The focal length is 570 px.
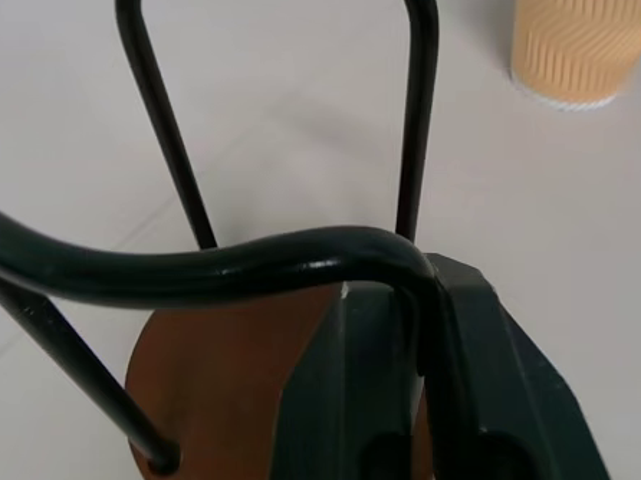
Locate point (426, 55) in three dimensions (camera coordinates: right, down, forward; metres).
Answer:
(0.021, -0.037, 0.111)

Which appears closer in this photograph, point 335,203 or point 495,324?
point 495,324

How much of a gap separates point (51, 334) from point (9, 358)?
138mm

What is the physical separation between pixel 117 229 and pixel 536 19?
199 millimetres

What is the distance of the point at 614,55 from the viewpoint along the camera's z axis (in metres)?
0.236

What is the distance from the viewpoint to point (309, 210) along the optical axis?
0.236m

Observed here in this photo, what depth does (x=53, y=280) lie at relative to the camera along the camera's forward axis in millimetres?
64

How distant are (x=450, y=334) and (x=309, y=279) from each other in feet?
0.063

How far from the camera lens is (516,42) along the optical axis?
25.9 cm

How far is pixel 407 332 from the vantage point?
0.243 ft

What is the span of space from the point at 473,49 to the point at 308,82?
9.0 centimetres

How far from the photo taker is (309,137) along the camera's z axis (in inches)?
10.40

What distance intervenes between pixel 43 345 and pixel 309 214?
146mm

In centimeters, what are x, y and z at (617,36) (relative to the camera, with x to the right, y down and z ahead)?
(12.3, -8.4, 22.7)

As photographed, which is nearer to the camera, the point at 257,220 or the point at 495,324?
the point at 495,324

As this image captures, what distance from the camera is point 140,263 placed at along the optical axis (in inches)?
2.51

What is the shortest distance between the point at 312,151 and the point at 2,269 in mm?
198

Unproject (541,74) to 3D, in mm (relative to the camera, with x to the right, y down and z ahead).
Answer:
(102, -77, 256)

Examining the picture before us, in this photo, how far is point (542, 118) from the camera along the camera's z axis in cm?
26.2

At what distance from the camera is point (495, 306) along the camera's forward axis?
2.84 inches
